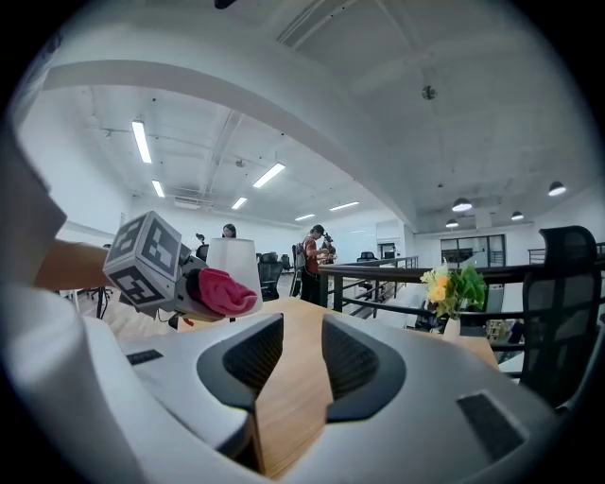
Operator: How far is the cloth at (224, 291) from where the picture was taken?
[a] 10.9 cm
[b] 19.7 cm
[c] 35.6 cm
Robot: b
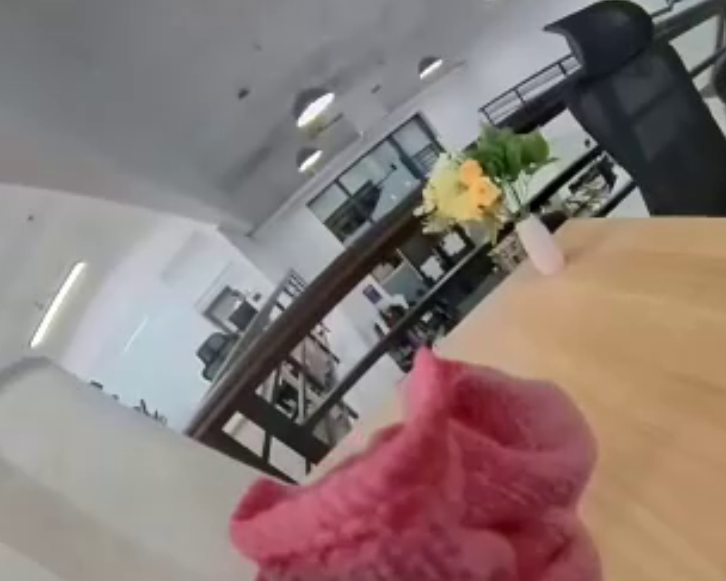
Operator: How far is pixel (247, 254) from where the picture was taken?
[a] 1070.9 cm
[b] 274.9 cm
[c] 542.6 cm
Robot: c
